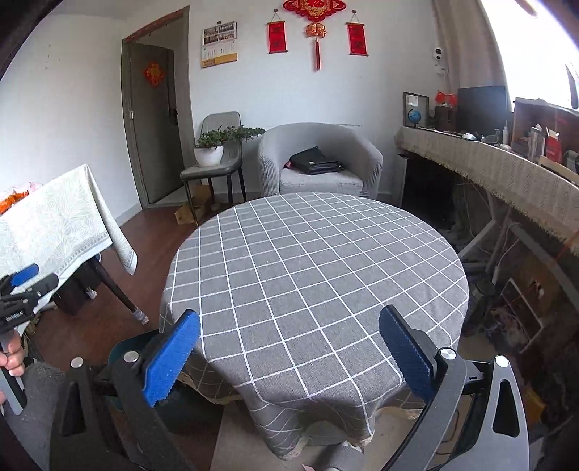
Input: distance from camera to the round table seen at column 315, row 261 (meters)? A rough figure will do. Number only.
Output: 0.31
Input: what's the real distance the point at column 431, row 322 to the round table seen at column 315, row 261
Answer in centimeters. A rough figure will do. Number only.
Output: 18
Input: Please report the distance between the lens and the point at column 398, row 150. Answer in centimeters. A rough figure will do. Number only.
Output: 151
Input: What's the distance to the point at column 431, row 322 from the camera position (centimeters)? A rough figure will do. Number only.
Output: 20
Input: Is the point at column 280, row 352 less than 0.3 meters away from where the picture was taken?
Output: Yes.
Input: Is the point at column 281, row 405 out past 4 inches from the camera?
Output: Yes.
